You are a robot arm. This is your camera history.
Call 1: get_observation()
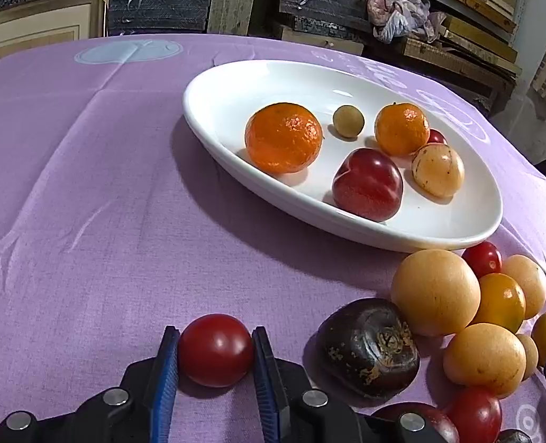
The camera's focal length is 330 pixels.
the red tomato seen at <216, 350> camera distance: 10.2 cm
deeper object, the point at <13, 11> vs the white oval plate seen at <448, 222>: The point at <13, 11>
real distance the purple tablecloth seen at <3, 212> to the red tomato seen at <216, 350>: 16.1 cm
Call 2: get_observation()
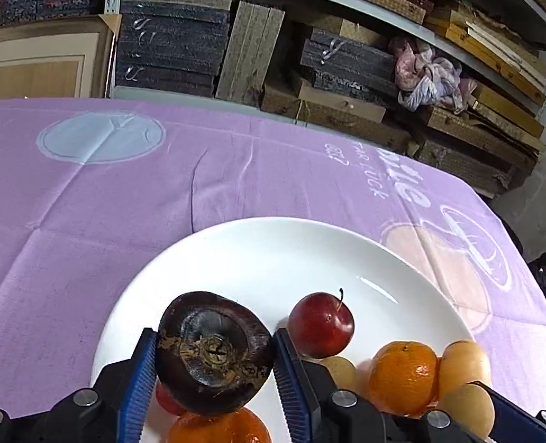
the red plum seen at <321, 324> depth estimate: 17.5 cm
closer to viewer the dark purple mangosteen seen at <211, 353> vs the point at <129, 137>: The dark purple mangosteen seen at <211, 353>
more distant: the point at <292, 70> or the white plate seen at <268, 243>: The point at <292, 70>
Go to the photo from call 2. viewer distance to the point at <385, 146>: 127.0 cm
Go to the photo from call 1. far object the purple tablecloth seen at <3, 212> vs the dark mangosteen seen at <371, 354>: The purple tablecloth
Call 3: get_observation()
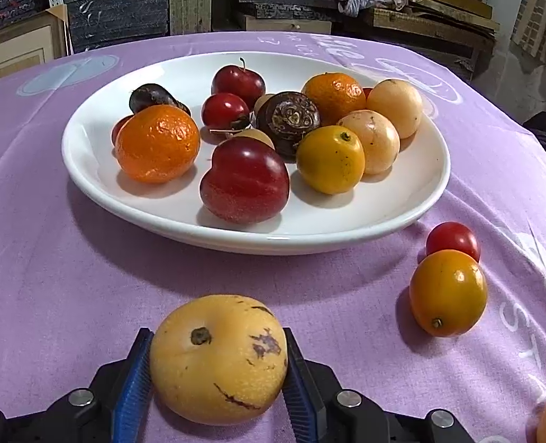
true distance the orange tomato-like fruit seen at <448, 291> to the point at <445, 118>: 29.5 cm
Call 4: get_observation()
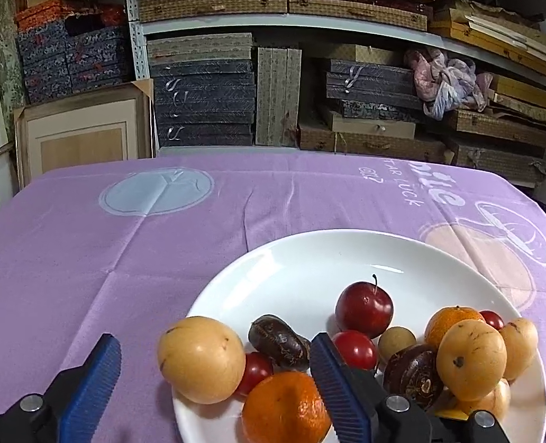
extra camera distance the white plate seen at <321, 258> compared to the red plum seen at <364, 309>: 7.4 cm
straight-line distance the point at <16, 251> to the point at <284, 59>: 109.9 cm
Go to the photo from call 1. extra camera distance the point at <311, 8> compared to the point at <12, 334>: 98.5 cm
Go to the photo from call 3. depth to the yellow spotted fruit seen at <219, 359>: 8.3 cm
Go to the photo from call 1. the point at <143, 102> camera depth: 27.4 cm
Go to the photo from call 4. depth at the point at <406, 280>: 26.7 cm
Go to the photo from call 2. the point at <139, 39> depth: 97.2 cm
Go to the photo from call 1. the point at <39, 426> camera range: 5.3 cm
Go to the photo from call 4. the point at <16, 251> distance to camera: 30.1 cm
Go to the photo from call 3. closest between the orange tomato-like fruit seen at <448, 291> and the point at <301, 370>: The point at <301, 370>
